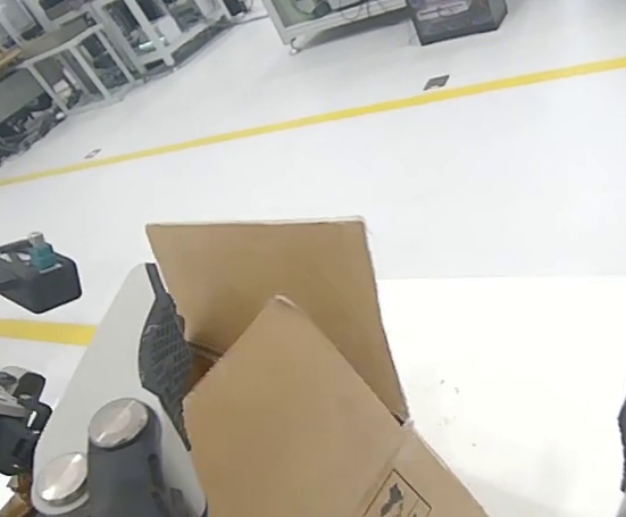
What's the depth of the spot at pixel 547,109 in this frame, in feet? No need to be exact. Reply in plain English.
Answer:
From where the picture was taken, the spot at pixel 547,109 is about 6 feet away.
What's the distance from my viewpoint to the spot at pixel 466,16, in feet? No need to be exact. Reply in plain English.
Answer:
The camera is separated from the spot at pixel 466,16 by 9 feet.
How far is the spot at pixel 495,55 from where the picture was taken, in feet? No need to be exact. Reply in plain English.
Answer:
From the viewpoint of this photo, the spot at pixel 495,55 is 8 feet away.
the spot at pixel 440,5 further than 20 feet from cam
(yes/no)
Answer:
No.
